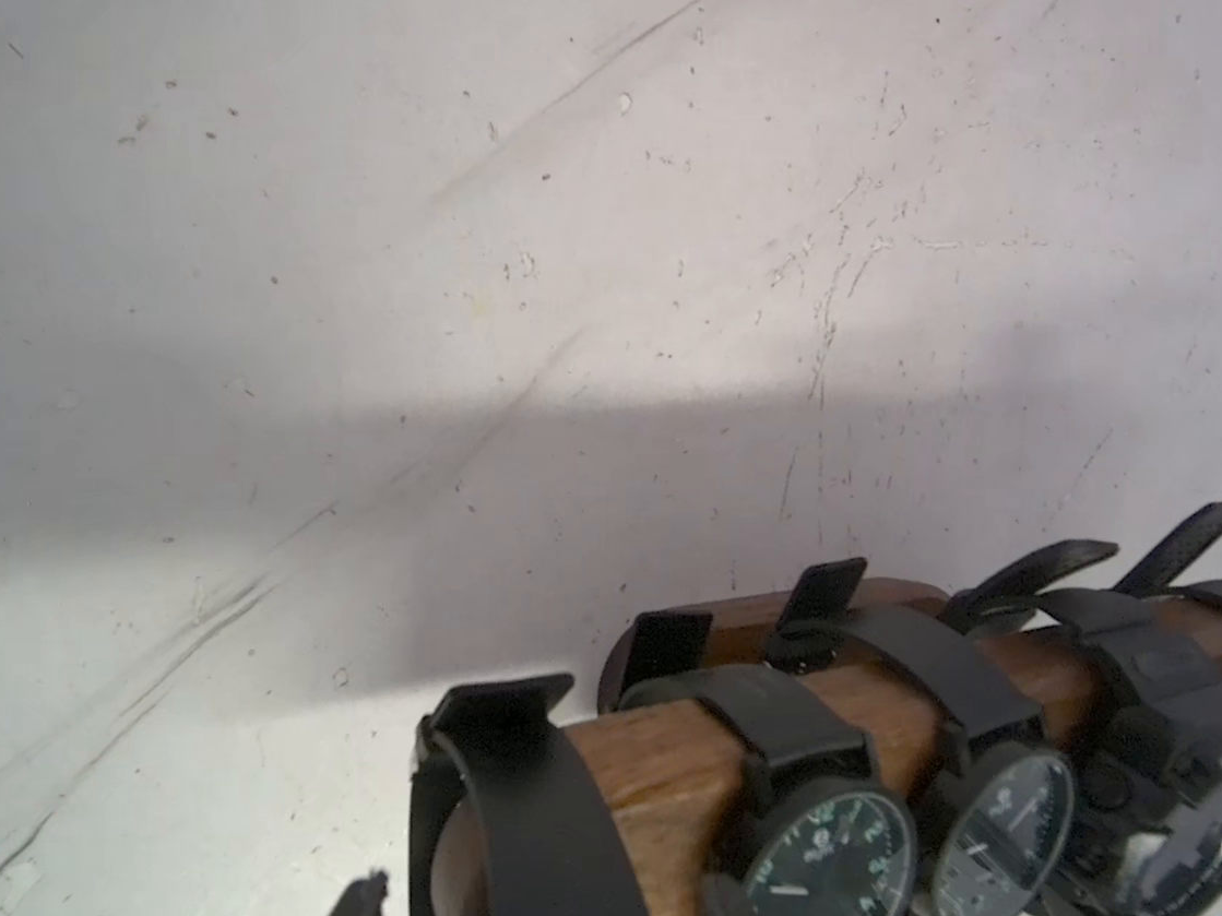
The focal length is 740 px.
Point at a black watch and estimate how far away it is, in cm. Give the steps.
Position in the image: (816, 845)
Endpoints: (717, 848), (873, 749)
Size in pixels = sqrt((873 - 717)^2 + (848 - 749)^2) = 185 px
Real size ≈ 3.2 cm
Depth = focal length * real size / size in pixels = 740 * 3.2 / 185 = 12.8 cm
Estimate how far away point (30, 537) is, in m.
0.158
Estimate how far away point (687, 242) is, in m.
0.217
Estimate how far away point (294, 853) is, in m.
0.180
